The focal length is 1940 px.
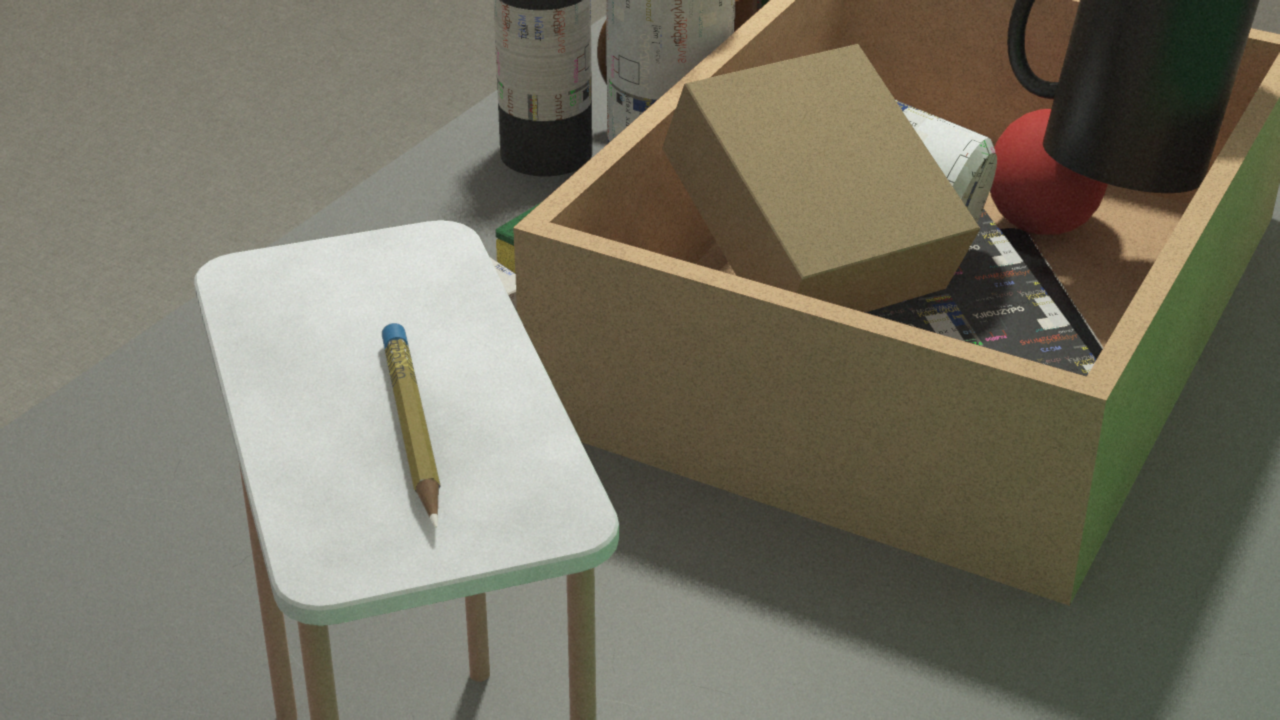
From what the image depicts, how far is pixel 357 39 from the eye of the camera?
2824mm

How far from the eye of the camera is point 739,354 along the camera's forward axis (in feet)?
3.049

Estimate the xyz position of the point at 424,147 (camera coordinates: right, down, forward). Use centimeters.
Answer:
(-14.1, -13.9, 126.8)

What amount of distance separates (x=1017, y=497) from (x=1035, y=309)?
197 millimetres

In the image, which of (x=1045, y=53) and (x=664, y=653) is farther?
(x=1045, y=53)

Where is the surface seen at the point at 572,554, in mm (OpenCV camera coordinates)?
(-21, 60, 596)

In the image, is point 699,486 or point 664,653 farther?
point 699,486

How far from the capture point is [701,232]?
114.3 centimetres

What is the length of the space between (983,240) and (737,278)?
25.1cm

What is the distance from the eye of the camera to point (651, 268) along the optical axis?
0.928m

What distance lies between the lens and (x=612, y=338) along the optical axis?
96.4 cm

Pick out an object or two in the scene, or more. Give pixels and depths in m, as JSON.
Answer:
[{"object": "box", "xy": [819, 182], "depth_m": 0.951}]

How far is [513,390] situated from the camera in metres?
0.665

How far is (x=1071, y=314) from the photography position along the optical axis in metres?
1.092

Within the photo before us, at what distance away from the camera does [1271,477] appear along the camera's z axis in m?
0.991

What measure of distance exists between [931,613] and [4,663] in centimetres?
42.5

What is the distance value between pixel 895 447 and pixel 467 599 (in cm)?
21.6

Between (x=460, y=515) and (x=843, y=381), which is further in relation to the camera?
(x=843, y=381)
